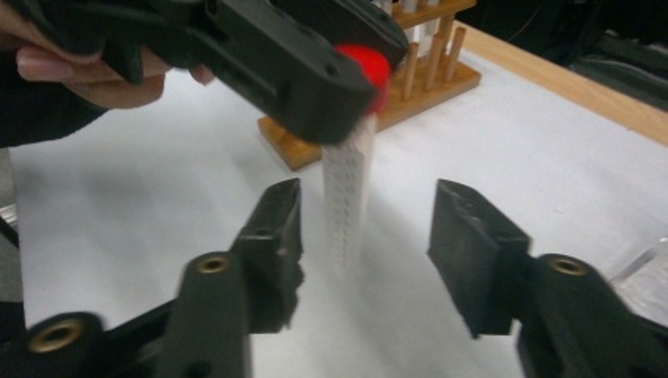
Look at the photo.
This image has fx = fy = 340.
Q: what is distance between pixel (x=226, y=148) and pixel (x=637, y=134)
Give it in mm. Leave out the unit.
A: 392
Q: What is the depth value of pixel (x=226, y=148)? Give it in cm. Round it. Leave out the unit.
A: 32
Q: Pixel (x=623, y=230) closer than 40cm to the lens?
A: Yes.
